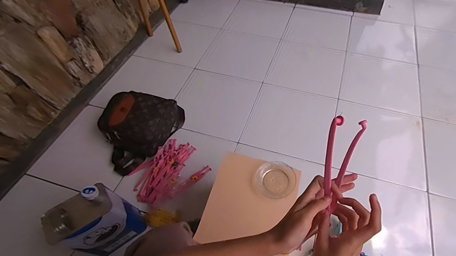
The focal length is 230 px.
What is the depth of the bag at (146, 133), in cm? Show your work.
Edge pixels: (178, 105), (114, 171)
Physical size ≈ 38.8 cm
Size in the image = sqrt((178 - 114)^2 + (171 - 105)^2) = 92 px
Distance = focal length * physical size / size in the image = 230 * 38.8 / 92 = 97.0 cm
